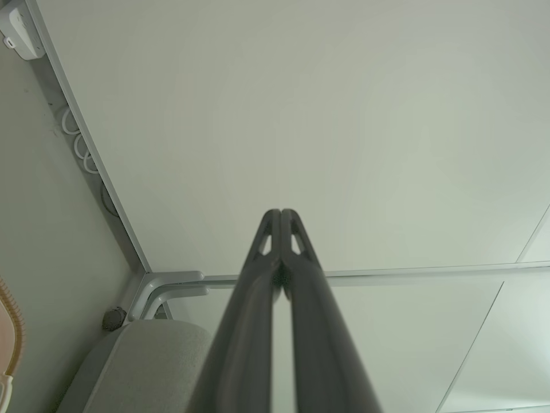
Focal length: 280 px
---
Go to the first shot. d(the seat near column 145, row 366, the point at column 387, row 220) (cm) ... 67.1
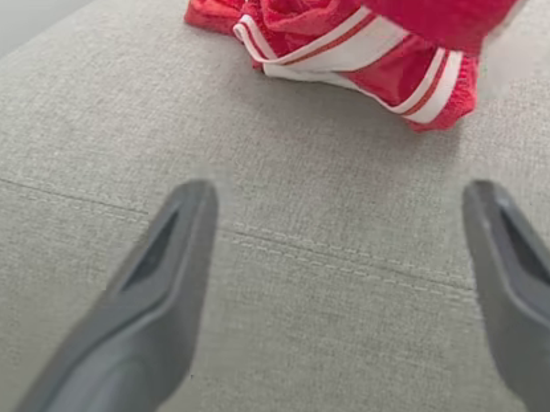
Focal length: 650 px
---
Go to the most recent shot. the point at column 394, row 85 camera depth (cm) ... 29.3
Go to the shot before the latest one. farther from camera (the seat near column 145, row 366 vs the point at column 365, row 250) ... point at column 365, row 250
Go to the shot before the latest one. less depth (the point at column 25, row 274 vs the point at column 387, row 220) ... point at column 25, row 274
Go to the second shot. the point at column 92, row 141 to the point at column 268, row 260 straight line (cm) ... 12.0
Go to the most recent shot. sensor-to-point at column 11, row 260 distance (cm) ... 34.6
